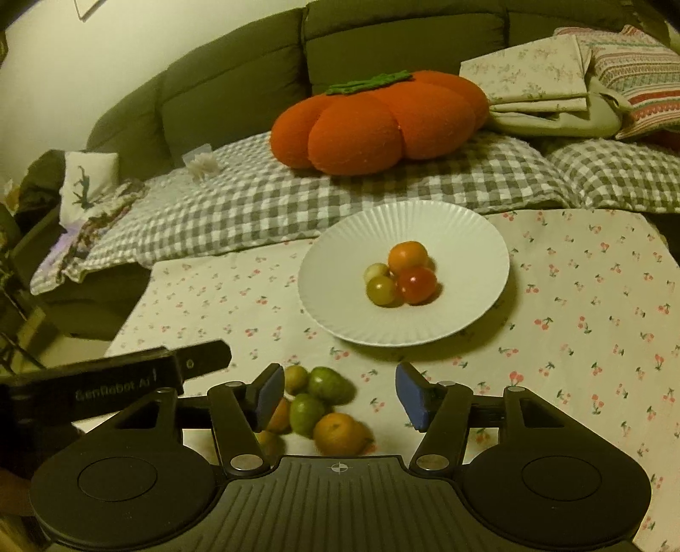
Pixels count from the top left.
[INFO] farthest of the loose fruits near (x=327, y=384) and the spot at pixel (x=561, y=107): the spot at pixel (x=561, y=107)
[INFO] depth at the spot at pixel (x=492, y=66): 49cm
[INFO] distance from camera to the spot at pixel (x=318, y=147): 38cm
